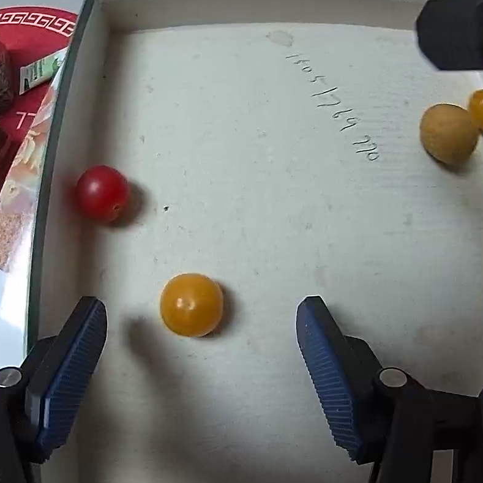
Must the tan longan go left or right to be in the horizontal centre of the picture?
Left
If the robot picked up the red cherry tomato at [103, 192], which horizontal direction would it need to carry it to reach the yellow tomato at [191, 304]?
Right
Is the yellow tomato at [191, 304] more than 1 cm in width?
Yes
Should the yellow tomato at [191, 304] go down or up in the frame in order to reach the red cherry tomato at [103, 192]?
Up
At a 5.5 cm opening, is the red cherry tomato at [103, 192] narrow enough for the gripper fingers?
Yes
